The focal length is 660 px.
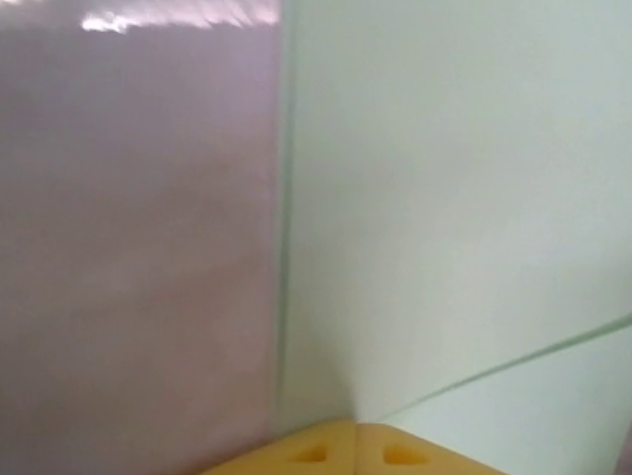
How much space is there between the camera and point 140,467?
0.076 m

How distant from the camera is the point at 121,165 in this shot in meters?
0.063

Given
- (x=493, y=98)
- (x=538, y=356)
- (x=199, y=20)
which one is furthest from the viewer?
(x=538, y=356)

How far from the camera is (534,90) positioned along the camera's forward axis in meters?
0.095

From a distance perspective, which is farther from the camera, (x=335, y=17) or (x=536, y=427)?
(x=536, y=427)

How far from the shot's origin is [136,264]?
6.7 centimetres

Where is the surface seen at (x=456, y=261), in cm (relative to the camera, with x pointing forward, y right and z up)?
(9.7, 2.1, -0.4)

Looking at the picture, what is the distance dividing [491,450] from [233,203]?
79 mm

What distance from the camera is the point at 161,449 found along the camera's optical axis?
0.077 meters

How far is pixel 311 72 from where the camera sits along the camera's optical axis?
71 millimetres

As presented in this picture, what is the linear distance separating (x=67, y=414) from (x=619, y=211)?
0.101 m

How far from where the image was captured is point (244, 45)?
0.066m

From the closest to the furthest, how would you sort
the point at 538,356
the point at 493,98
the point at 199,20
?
the point at 199,20, the point at 493,98, the point at 538,356

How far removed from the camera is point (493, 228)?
10.0cm

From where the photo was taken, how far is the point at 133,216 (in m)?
0.065

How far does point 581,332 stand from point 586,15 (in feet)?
0.205

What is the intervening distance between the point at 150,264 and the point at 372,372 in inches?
1.56

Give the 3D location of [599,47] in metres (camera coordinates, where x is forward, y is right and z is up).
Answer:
(0.100, 0.045, 0.030)

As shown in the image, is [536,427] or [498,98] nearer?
[498,98]

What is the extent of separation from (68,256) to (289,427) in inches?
1.56

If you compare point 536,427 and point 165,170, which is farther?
point 536,427

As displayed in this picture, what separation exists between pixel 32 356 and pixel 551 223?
0.267 ft

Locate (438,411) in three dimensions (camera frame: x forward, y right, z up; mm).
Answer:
(107, 20, -28)
